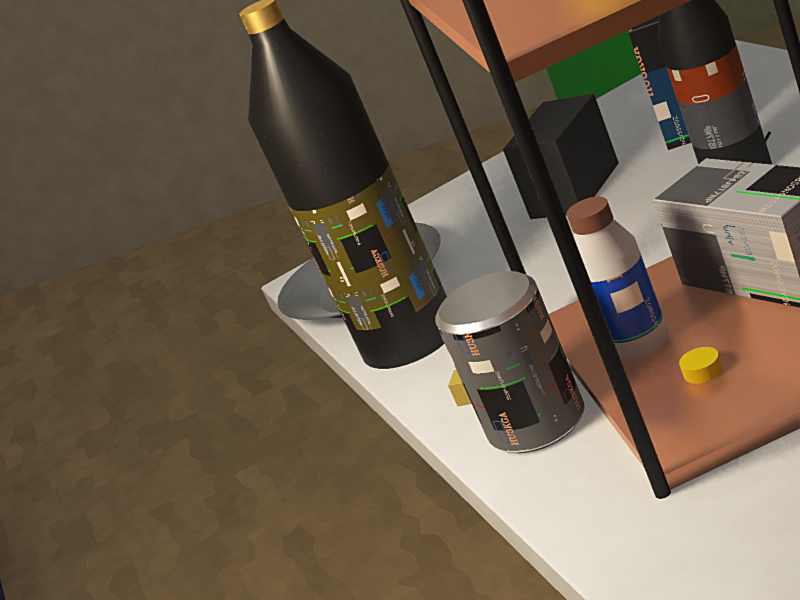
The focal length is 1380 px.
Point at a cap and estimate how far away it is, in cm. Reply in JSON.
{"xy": [700, 365], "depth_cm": 93.1}
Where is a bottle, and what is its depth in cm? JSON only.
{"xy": [618, 279], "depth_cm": 96.3}
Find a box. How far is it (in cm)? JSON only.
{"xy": [566, 152], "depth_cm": 124.3}
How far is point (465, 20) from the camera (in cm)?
84.2
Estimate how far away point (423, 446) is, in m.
1.04
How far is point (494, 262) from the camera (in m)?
1.25
